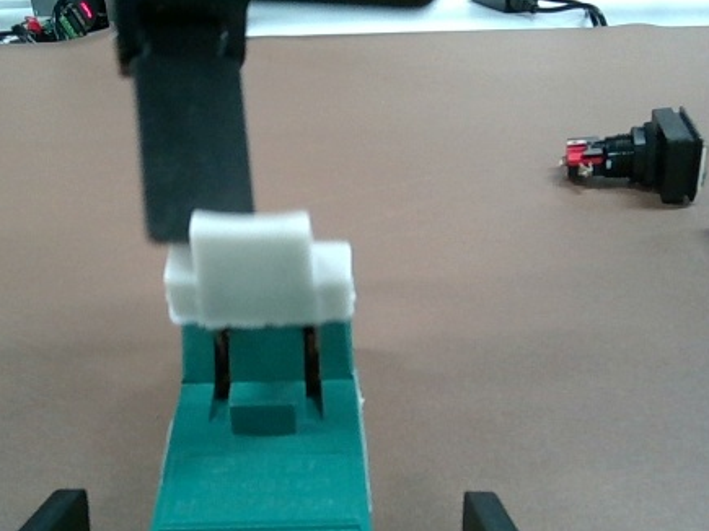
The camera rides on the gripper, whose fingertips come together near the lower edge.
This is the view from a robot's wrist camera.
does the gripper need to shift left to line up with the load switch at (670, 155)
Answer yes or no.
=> No
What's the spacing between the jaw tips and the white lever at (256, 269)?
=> Looks like 7.5 cm.
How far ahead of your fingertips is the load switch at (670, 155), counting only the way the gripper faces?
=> Roughly 14.0 cm ahead of the tips.
